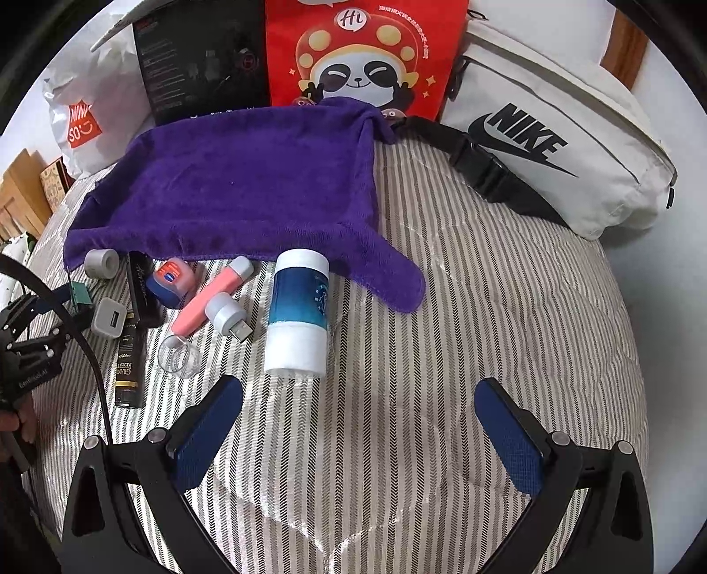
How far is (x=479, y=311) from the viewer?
0.193 m

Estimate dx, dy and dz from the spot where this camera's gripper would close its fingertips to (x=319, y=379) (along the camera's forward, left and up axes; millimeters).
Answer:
(32, 26, -12)

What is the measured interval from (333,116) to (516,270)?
25.7cm

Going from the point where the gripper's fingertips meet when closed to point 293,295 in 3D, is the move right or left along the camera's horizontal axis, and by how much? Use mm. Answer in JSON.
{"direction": "left", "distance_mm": 38}

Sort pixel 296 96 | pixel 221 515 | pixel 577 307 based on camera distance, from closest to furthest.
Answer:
pixel 221 515, pixel 577 307, pixel 296 96

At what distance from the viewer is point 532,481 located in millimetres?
55

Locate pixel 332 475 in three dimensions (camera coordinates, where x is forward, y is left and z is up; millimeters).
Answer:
(134, 16, -102)

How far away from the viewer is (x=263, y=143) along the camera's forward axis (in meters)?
0.268

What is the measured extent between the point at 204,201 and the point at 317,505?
269 mm

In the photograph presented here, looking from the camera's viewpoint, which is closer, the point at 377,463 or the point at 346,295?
the point at 377,463

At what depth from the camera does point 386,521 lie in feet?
0.400

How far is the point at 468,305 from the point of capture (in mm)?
195

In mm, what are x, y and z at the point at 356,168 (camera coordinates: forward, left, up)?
(225, 2, 118)

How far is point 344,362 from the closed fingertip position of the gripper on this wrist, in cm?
4.1

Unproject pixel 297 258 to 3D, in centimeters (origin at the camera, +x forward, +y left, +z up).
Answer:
(16.2, 3.8, 2.6)

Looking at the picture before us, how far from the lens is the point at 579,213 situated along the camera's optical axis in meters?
0.233

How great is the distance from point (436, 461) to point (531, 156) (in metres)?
0.317

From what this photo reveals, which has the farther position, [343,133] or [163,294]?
[343,133]

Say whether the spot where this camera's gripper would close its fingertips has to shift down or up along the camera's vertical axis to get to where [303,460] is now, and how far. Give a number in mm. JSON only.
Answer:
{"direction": "down", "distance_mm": 58}

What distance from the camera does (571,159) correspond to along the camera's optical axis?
197mm

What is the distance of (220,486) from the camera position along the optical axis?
0.399 ft

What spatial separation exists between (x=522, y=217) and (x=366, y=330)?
226 mm

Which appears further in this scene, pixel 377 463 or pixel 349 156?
pixel 349 156

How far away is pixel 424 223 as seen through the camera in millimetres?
230

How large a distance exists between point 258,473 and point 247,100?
422 millimetres

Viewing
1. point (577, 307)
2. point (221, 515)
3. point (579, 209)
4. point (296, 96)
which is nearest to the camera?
point (221, 515)

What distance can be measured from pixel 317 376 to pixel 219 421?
7.4 centimetres
